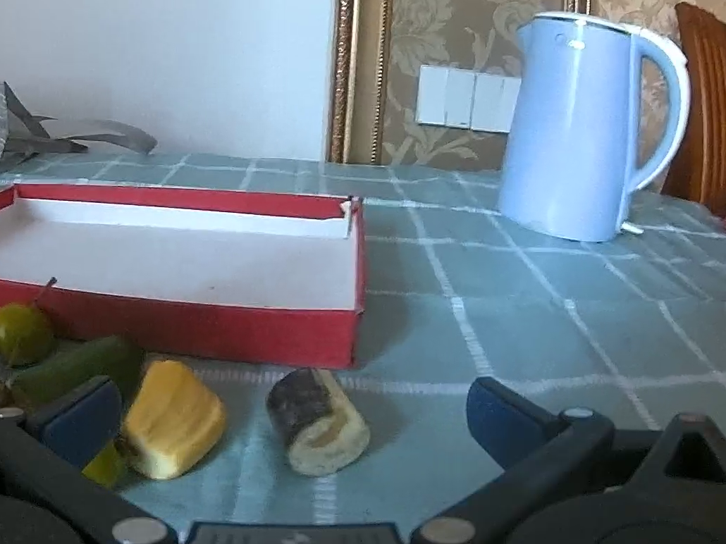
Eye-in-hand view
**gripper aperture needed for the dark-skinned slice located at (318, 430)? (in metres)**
Just about 0.032m.

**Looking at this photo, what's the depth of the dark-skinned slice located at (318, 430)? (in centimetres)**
The camera is 19.1cm from the dark-skinned slice located at (318, 430).

